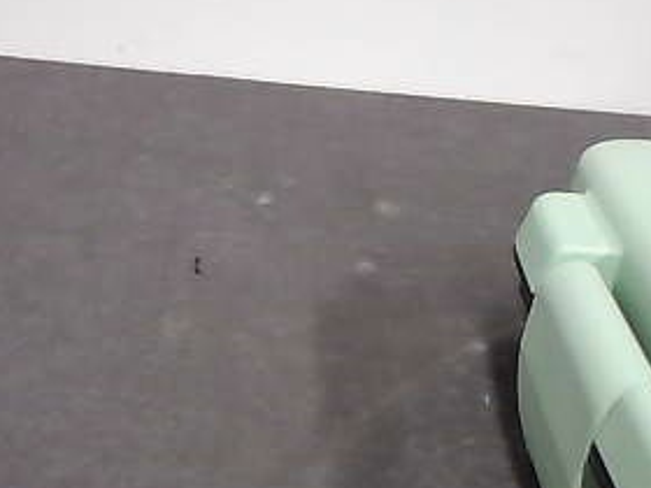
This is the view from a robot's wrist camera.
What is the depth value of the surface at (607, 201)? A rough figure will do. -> Approx. 36 cm
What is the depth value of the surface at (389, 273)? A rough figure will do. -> Approx. 48 cm
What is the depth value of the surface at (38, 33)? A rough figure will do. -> Approx. 70 cm
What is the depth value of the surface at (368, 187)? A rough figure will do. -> Approx. 57 cm
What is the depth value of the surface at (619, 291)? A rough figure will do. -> Approx. 33 cm
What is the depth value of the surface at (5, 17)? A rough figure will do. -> Approx. 69 cm
